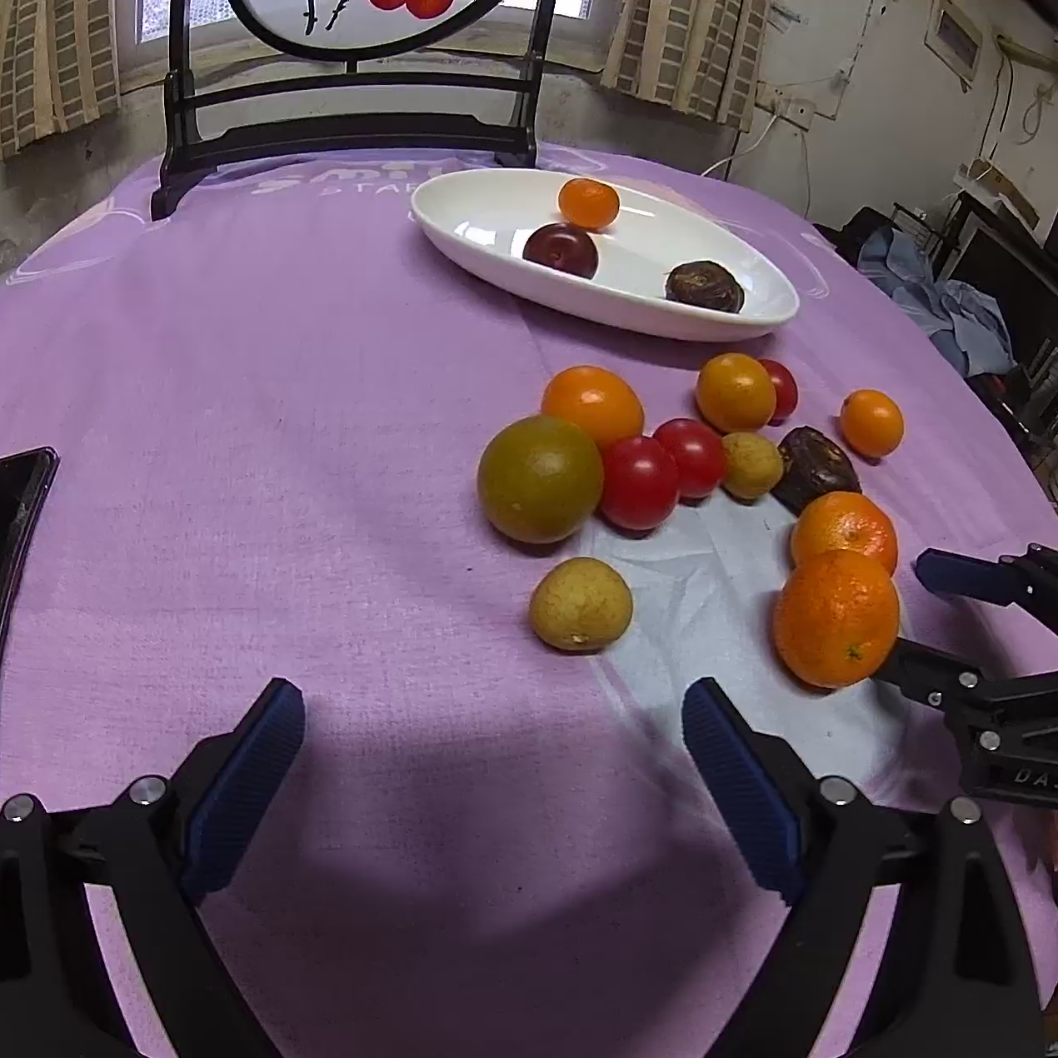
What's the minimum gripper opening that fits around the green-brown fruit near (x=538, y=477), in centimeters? Best guess: 3.5cm.
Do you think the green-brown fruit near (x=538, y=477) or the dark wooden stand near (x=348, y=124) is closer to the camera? The green-brown fruit, it seems.
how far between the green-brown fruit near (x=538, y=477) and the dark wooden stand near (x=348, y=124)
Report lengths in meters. Best guess: 0.467m.
